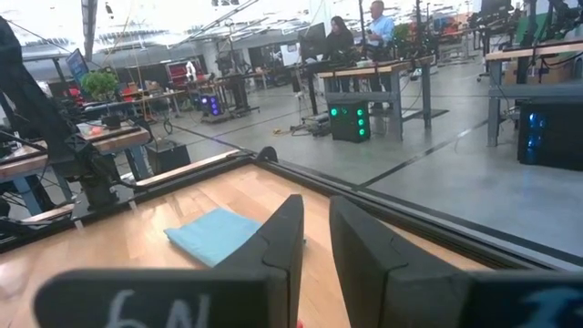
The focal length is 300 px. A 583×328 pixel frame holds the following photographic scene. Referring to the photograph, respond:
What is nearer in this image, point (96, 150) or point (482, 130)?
point (96, 150)

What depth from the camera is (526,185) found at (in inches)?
79.98

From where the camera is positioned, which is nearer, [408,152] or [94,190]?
[94,190]

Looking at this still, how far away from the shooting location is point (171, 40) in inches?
186.29

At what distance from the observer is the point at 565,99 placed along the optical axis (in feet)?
7.29

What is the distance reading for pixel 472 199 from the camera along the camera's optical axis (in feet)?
6.51

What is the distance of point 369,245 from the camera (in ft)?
0.22

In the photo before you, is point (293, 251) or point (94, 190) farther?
point (94, 190)

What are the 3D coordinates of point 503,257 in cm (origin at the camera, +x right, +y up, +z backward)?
(22.5, -10.0, -30.7)

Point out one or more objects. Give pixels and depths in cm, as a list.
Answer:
- flat teal rectangle (217, 233): 47.5 cm

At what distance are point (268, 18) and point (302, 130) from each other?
79.63 inches

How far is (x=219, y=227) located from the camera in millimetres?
494

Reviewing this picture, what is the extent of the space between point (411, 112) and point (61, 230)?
3.72m

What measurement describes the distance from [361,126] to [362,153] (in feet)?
1.43

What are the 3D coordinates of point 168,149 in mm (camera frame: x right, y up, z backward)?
(-1055, 110, -2563)

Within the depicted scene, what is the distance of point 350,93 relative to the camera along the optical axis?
363.1cm

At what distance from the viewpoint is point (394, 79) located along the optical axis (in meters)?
3.23

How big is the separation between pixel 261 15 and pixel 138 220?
5008 mm
